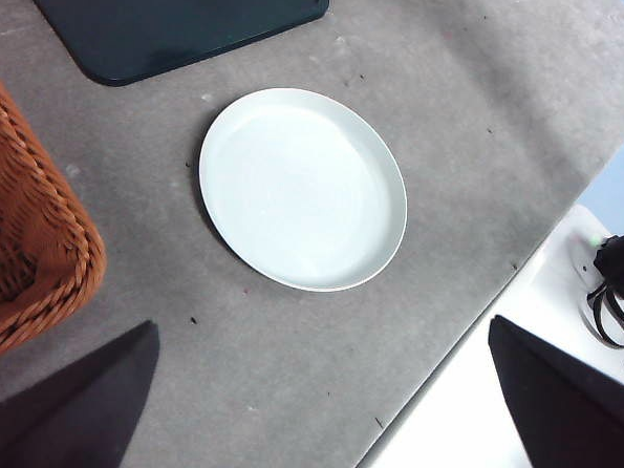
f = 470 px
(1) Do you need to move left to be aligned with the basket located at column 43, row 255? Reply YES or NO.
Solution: YES
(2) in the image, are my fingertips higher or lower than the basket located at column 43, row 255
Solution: lower
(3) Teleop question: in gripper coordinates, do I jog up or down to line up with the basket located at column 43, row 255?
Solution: down
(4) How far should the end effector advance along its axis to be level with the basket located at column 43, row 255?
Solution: 15.7 centimeters
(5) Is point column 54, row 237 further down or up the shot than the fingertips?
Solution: up
